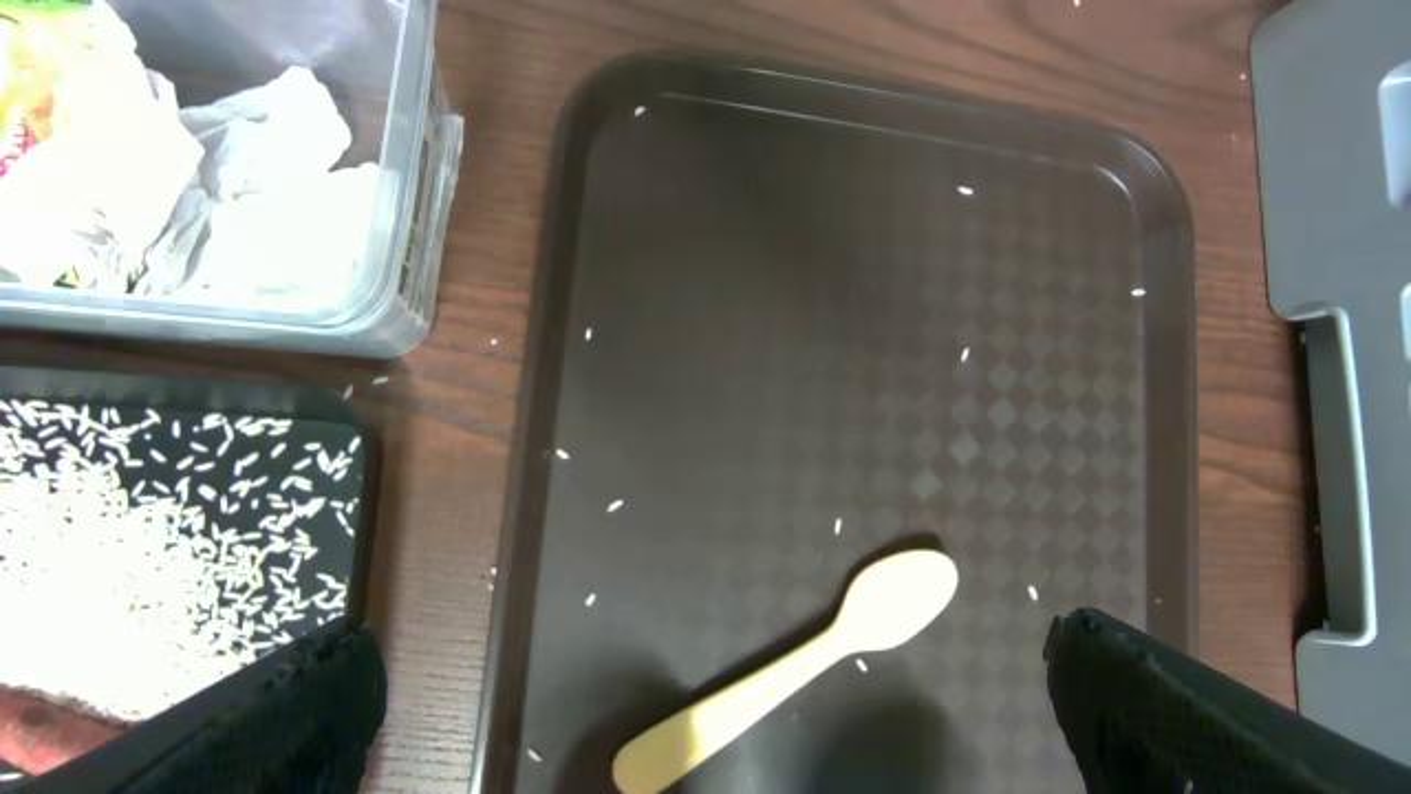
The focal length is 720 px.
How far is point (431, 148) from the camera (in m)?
0.254
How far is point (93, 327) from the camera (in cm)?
25.7
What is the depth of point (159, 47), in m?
0.283
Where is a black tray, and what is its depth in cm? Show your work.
Location: (869, 265)
Edges: (520, 418), (1191, 490)
Size in the image = √((1191 - 520)² + (490 - 418)²) = 675 px
Real size ≈ 30.4 cm
Depth = focal length · real size / size in the image = 720 · 30.4 / 675 = 32.4 cm
